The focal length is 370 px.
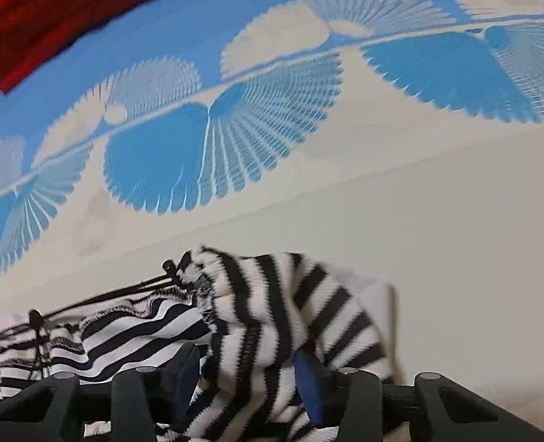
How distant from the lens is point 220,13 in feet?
1.630

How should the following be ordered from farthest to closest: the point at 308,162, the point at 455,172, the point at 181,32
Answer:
the point at 181,32 > the point at 308,162 > the point at 455,172

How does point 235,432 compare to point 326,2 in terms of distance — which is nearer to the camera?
point 235,432

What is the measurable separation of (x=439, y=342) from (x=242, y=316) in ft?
0.379

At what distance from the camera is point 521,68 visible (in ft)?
0.886

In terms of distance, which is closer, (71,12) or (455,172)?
(455,172)

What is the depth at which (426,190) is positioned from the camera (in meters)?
0.238

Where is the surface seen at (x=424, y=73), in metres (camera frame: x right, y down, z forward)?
(0.137, -0.136, 0.298)

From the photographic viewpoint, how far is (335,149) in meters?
0.280

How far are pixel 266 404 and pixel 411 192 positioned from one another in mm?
169

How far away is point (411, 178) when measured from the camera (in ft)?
0.809

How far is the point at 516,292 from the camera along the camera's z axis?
0.601 feet

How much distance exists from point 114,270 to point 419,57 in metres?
0.333

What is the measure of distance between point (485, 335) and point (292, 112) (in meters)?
0.234

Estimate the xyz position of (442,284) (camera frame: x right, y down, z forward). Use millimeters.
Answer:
(101, 35, 202)

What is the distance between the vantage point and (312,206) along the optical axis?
0.845ft

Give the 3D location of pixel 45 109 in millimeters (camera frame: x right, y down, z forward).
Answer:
(-387, -206, 542)

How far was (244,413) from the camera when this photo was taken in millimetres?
141

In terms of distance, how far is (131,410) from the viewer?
6.8 centimetres

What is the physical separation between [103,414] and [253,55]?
395 millimetres

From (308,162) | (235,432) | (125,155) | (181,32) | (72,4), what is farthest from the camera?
(72,4)

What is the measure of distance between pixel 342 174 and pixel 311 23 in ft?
0.790
